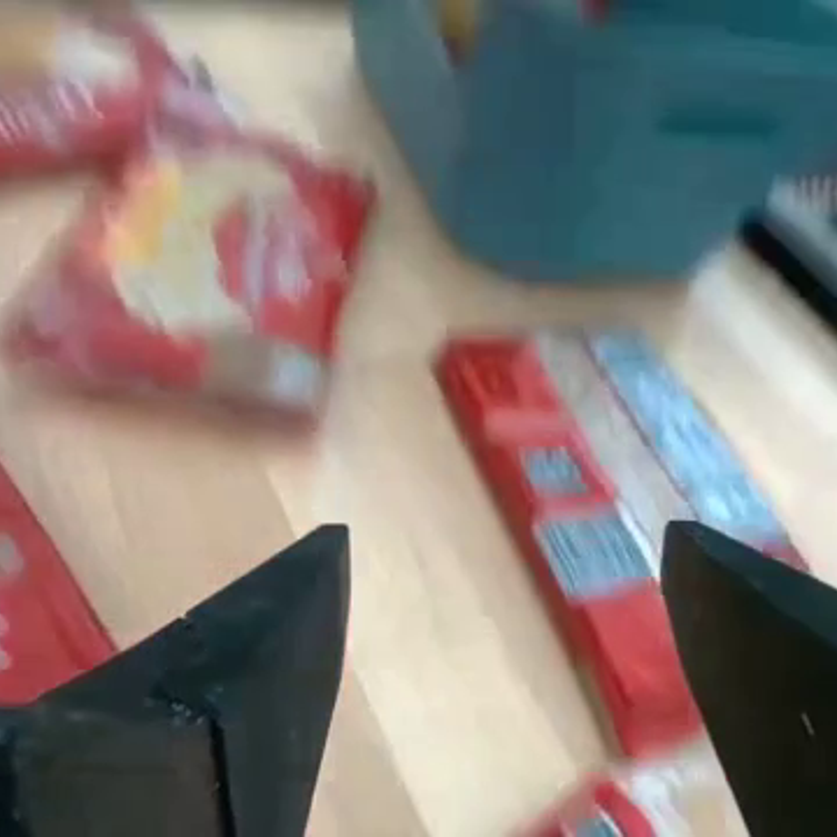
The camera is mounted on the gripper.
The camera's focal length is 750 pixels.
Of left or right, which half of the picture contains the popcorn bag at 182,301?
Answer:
Left.
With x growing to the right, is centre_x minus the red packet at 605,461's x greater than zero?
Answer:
No.
